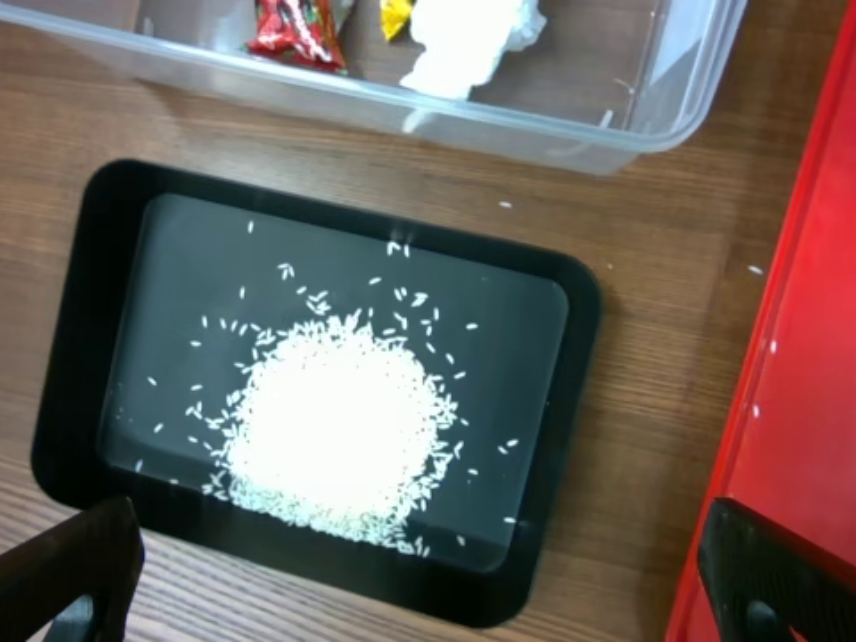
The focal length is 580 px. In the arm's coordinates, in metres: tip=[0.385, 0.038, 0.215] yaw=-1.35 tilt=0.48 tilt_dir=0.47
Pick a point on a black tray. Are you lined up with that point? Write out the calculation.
Black tray: at (168, 255)
Spot straight below the gripper: (473, 387)
Gap right in the image ≈ -0.176 m
Gap up in the image ≈ 0.071 m
Image right, in the arm's axes = (cos(yaw), sin(yaw)) = (cos(-1.35), sin(-1.35)) = (0.219, -0.976)
Image up, in the arm's axes = (-sin(yaw), cos(yaw)) = (0.976, 0.219)
Move = gap right * image right + gap up * image up = -0.176 * (0.219, -0.976) + 0.071 * (0.976, 0.219) = (0.031, 0.187) m
Goal = tip + move = (0.385, 0.038) + (0.031, 0.187) = (0.416, 0.225) m
Distance to move = sqrt(0.031^2 + 0.187^2) = 0.190 m
Lined up (within 0.02 m)? 0.190 >= 0.02, so no
